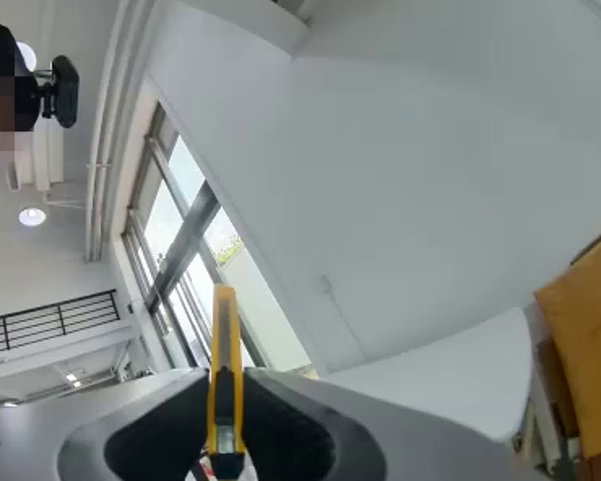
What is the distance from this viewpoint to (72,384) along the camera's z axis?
4132mm

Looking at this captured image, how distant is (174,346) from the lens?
11.270 ft

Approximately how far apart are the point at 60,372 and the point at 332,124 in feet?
22.956

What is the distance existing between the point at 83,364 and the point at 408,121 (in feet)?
23.367

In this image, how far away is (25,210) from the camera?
243.2 cm

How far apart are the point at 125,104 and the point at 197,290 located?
2774 mm

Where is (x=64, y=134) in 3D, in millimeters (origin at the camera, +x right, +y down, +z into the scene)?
(-3543, -1785, 2472)

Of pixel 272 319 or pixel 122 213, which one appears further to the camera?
pixel 122 213

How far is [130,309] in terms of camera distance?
3708mm

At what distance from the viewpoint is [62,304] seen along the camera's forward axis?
130.78 inches

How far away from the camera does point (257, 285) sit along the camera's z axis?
2233 mm

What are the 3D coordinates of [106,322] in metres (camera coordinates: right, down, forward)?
(-3.926, 1.774, 3.846)

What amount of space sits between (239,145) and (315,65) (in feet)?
2.409

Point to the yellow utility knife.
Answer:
(226, 343)

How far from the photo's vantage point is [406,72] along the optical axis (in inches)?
39.37

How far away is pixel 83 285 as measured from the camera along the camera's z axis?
383.7cm

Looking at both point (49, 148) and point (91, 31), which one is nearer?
point (91, 31)

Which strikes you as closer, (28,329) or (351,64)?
(351,64)
